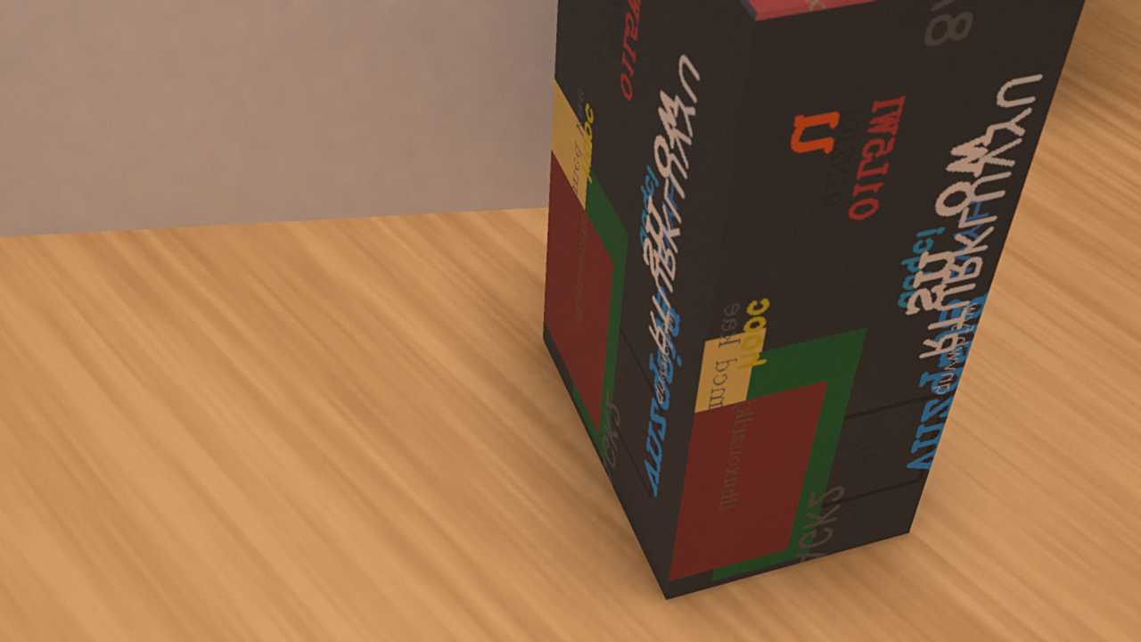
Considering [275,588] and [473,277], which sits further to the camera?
[473,277]

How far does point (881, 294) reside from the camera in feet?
1.00

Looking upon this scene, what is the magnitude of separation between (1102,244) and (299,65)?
0.805 feet

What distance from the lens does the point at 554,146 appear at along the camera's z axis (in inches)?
14.51

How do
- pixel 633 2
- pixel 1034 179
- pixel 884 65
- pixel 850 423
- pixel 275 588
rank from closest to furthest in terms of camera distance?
pixel 884 65
pixel 633 2
pixel 850 423
pixel 275 588
pixel 1034 179

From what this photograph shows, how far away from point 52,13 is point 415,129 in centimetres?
10.2

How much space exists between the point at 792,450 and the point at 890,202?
0.07m

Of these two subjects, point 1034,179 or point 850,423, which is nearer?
point 850,423

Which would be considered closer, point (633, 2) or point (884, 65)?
point (884, 65)

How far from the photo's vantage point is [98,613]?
0.35m

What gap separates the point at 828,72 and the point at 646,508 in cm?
13.5

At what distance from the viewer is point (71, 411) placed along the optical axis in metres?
0.39

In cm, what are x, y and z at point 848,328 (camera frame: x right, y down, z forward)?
(5.7, 0.2, 31.0)

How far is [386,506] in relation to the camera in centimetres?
37.6

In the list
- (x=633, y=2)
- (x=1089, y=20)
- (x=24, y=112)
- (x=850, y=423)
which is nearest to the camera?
(x=633, y=2)

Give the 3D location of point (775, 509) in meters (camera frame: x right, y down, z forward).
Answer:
(0.047, 0.044, 0.348)

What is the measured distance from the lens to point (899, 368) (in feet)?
1.07

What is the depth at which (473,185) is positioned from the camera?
0.45 meters

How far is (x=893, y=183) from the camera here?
28.4 centimetres

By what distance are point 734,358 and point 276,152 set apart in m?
0.18

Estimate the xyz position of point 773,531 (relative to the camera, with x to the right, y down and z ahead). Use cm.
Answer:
(4.8, 5.0, 35.4)

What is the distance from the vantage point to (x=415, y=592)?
358 millimetres

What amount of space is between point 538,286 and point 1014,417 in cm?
13.7
